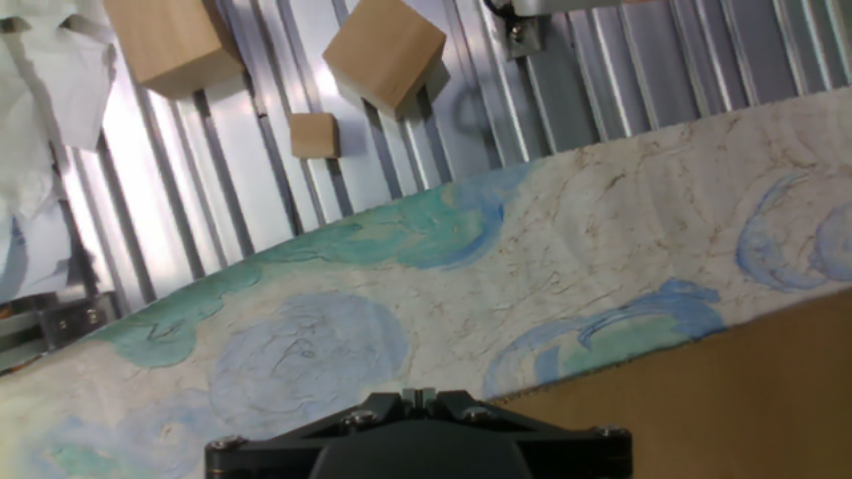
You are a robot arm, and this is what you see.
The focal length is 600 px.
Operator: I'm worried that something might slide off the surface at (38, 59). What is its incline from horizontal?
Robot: 4°
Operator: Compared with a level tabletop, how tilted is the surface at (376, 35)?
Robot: 8°
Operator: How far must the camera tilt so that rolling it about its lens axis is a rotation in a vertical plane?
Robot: 88°
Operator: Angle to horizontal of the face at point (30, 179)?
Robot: 28°
